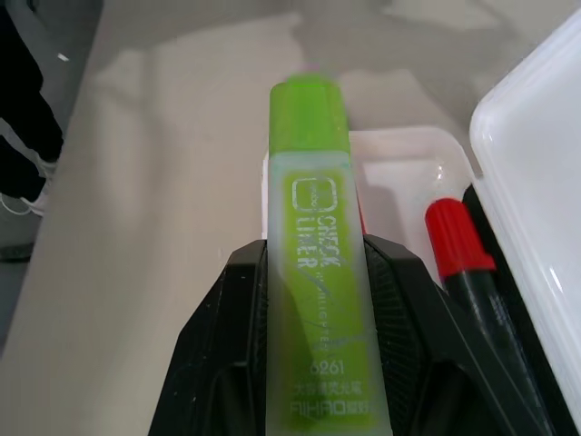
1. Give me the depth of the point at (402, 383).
6.4 cm
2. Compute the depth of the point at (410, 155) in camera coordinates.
16.6 cm
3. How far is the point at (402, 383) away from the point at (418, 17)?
23.3 cm
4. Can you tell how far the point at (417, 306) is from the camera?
6.5 cm
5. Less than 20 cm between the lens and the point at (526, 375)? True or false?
true
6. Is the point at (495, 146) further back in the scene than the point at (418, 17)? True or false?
false
